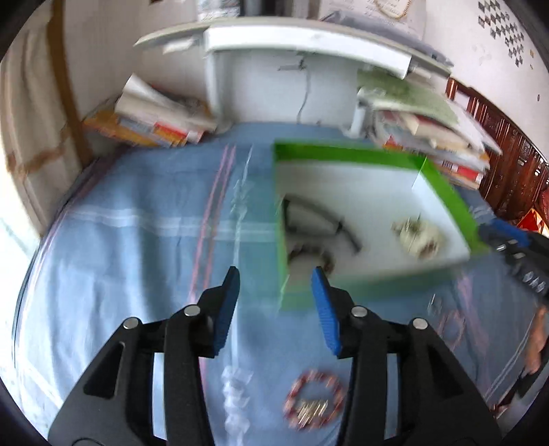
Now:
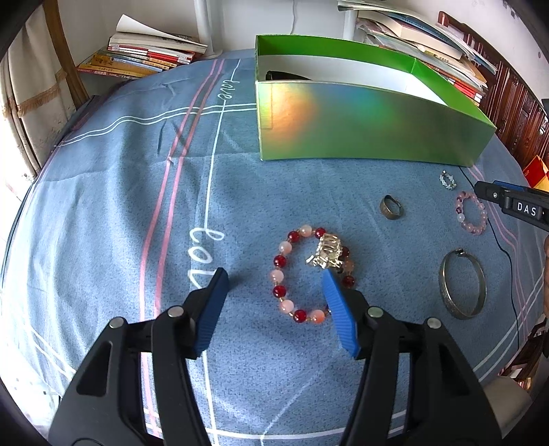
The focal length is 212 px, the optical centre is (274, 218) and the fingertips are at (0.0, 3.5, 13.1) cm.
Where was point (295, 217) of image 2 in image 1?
[304, 364]
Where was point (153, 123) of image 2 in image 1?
[167, 236]
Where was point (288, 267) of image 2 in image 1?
[298, 395]
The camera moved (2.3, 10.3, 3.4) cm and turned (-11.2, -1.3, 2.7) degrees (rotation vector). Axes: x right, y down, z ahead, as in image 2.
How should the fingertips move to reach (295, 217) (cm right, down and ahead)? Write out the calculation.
In image 1: (304, 364)
Lens distortion: too large to triangulate
Depth ≈ 15.0 cm
Right of the camera = (x - centre x) × depth / focal length = (295 - 274) × 15.0 / 212 = 1.5 cm
Down from the camera = (y - centre y) × depth / focal length = (217 - 218) × 15.0 / 212 = -0.1 cm
Offset = (right, down, depth) - fingertips = (1.5, -0.1, 15.0) - (0.0, 3.5, 13.1) = (1.5, -3.6, 1.9) cm
Between the fingers? no
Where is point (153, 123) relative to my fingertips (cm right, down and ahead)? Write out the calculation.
In image 1: (167, 236)
Lens distortion: too large to triangulate
Depth ≈ 22.4 cm
Right of the camera ≈ -15.8 cm
Down from the camera ≈ -12.3 cm
Offset = (right, down, depth) - fingertips = (-15.8, -12.3, 22.4) - (0.0, 3.5, 13.1) = (-15.8, -15.8, 9.3) cm
Between the fingers? no
